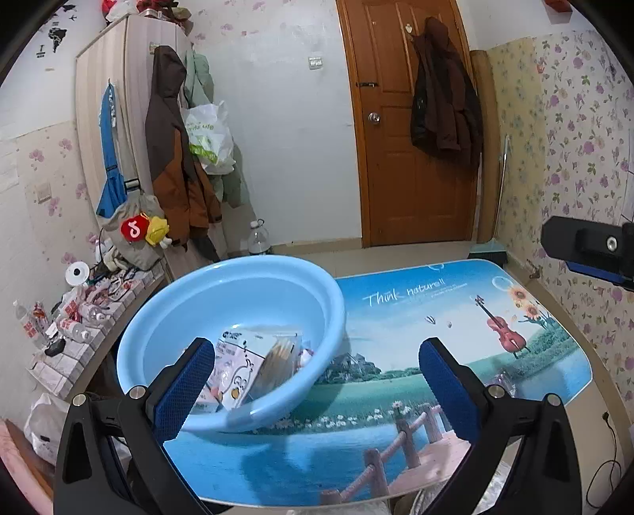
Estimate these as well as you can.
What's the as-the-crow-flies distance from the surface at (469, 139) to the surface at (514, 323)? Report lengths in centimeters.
137.6

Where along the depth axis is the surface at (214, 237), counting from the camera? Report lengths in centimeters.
151.1

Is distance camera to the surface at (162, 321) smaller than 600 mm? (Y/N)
Y

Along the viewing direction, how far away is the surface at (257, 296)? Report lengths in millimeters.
340

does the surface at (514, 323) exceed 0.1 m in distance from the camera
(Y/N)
Y

